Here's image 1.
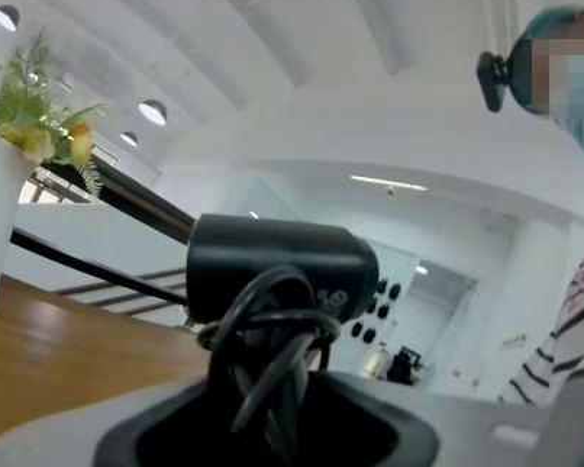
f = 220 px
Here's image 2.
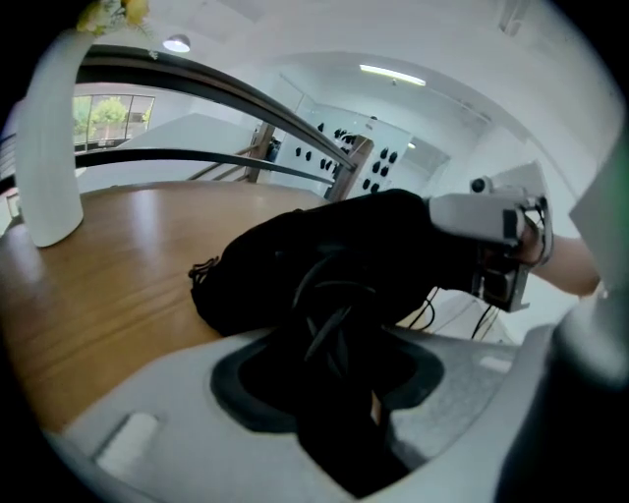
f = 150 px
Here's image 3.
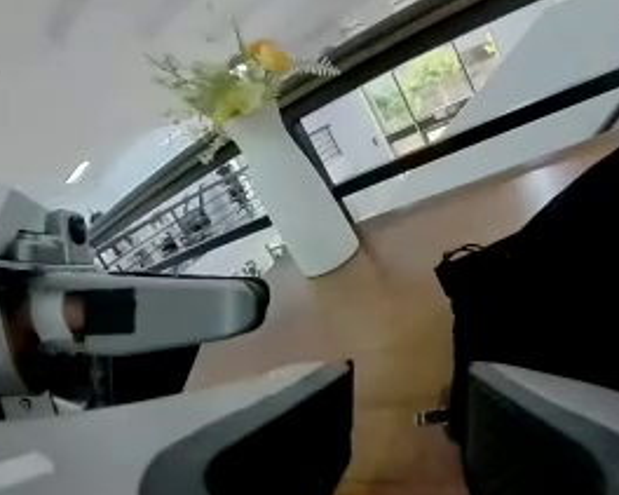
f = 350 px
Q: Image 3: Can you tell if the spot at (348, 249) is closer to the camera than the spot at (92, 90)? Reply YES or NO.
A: YES
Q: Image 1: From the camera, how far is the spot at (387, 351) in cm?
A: It's roughly 382 cm from the lens.
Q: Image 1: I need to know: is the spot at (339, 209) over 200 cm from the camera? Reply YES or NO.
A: YES
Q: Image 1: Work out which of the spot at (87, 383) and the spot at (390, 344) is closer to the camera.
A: Pretty sure it's the spot at (87, 383).
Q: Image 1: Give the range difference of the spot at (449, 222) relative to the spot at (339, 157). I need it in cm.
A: My estimate is 96 cm.
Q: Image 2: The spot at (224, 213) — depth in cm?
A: Roughly 25 cm from the viewpoint.
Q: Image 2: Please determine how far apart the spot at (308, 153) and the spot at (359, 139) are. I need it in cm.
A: My estimate is 241 cm.
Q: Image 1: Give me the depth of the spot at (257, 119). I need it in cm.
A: It's 319 cm away.
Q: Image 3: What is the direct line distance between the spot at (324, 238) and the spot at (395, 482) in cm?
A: It comes to 35 cm.
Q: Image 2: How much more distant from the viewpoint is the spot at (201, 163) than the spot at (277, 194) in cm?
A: 80 cm, approximately.
